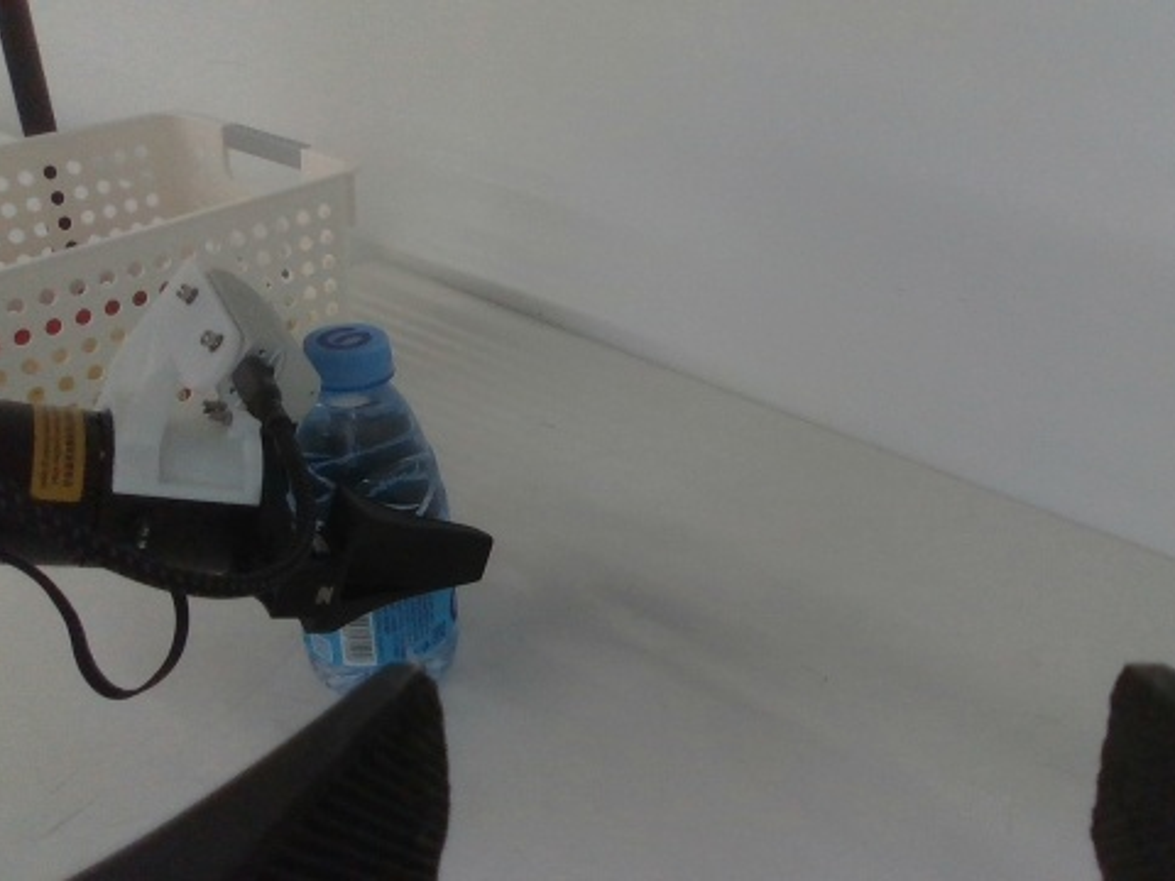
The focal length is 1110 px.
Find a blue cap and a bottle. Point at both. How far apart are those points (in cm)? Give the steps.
Blue cap: at (343, 346), depth ≈ 41.5 cm
Bottle: at (361, 436), depth ≈ 42.5 cm
Difference across the image ≈ 3.4 cm
Depth difference = 42.5 - 41.5 = 1.0 cm
Distance = √(difference across the image² + depth difference²) = √(3.4² + 1.0²) = 3.5 cm
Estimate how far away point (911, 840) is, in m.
0.445
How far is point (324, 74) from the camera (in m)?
0.858
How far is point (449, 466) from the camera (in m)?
0.659
